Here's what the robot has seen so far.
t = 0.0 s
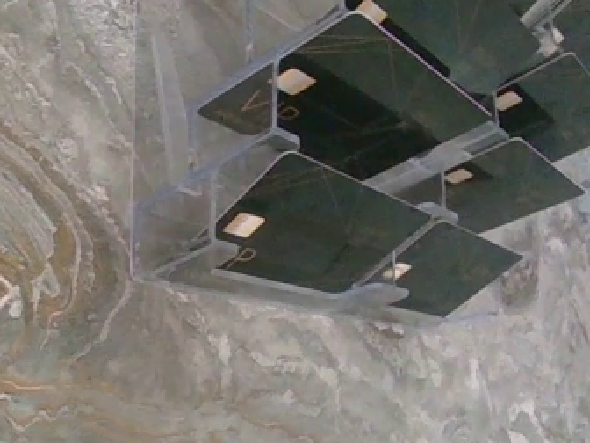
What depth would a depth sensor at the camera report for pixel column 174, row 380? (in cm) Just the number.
20
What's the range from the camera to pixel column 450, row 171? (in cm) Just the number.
26
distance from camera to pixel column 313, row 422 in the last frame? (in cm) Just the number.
25
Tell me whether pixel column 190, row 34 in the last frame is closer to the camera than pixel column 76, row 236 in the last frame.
no
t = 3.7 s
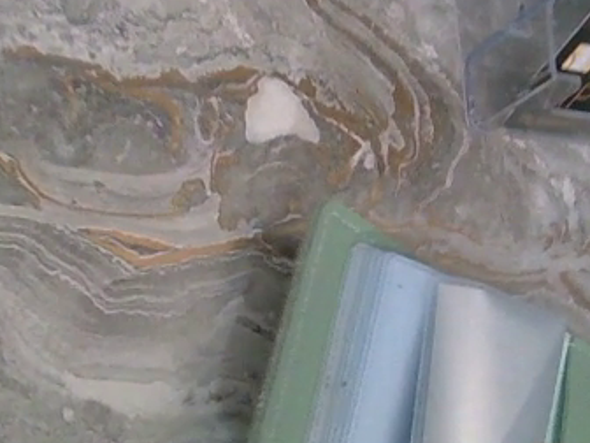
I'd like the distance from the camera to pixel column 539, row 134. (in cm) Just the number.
23
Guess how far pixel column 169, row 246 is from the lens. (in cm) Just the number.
16
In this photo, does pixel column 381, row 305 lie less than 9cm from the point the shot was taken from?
no
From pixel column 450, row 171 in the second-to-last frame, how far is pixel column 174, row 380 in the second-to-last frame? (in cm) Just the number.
13
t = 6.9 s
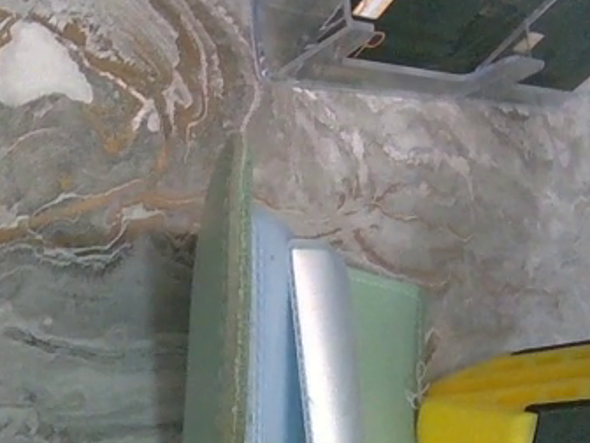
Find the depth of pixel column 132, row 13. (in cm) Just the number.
16
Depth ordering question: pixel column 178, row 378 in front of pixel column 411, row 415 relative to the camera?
yes
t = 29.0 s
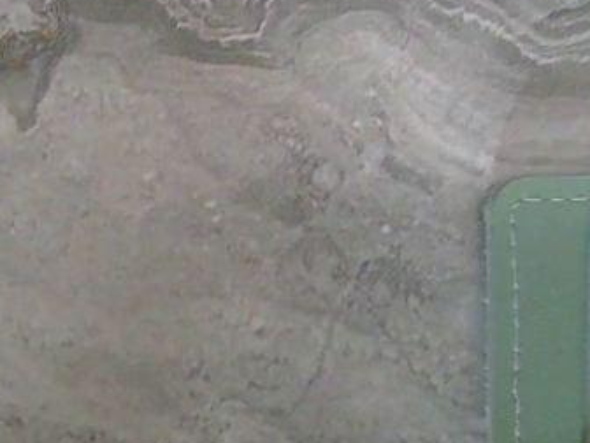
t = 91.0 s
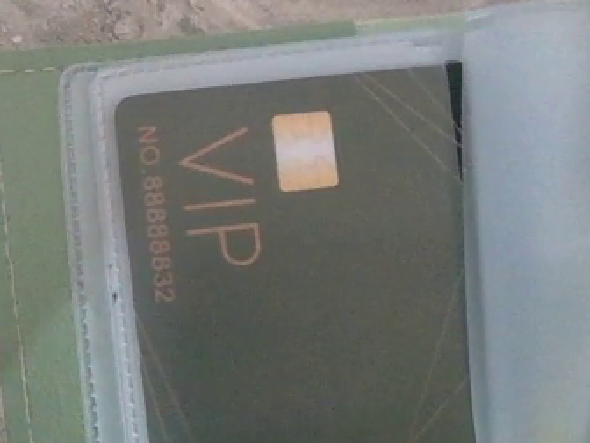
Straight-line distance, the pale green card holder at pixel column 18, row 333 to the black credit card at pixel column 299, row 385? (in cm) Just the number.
4
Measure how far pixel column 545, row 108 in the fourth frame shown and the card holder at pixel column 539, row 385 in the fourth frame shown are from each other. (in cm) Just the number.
4
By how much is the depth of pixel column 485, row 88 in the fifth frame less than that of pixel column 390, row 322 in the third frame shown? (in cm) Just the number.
11
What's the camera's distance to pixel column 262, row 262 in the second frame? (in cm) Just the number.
17
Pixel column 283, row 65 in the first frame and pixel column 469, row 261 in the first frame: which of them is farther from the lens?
pixel column 469, row 261 in the first frame
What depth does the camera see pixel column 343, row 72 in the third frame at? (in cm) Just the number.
20
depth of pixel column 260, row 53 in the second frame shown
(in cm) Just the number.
18
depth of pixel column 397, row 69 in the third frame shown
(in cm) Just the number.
21
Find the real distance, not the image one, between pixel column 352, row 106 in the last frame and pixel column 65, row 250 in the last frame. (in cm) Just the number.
5
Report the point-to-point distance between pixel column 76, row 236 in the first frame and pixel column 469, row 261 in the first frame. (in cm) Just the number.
17
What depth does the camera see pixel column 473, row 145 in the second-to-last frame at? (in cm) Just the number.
10
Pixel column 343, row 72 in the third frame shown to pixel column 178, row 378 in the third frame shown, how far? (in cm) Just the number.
10
